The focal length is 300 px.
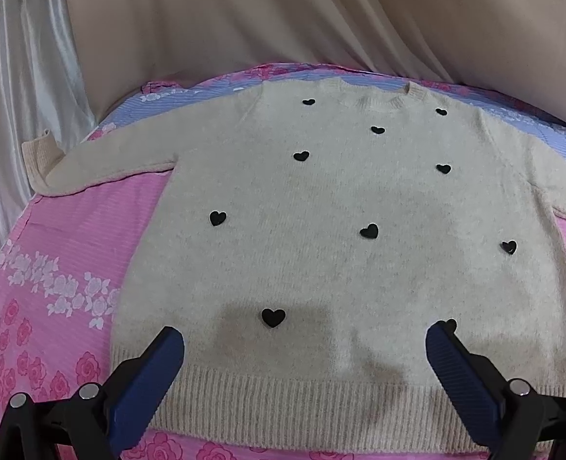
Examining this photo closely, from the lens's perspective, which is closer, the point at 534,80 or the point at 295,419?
the point at 295,419

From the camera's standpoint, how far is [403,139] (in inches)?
14.83

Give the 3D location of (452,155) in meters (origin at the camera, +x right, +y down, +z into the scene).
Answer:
(0.228, -0.105, 0.350)

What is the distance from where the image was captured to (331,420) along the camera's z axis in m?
0.191

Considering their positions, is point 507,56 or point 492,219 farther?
point 507,56

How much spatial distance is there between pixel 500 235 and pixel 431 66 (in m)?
0.401

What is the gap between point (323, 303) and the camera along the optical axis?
0.253 metres

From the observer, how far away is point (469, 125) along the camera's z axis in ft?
1.260

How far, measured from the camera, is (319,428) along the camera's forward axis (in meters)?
0.188

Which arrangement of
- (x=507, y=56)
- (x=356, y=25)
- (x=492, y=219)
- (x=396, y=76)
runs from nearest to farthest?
1. (x=492, y=219)
2. (x=507, y=56)
3. (x=356, y=25)
4. (x=396, y=76)

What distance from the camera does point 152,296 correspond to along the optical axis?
0.267 m

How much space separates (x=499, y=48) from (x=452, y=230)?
37.4 centimetres

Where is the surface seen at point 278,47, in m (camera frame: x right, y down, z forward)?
(-0.016, -0.380, 0.539)

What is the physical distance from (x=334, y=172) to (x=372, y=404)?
25.6 centimetres

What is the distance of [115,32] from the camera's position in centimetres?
43.8

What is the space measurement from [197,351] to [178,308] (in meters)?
0.046

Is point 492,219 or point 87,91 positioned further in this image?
point 87,91

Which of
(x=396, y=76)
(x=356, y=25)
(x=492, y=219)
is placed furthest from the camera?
(x=396, y=76)

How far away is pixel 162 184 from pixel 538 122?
0.679 m

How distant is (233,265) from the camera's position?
28.4 centimetres

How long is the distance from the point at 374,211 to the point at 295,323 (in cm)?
14.7

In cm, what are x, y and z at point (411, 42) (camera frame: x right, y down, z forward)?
(23.3, -35.8, 44.3)

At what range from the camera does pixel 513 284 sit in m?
0.233
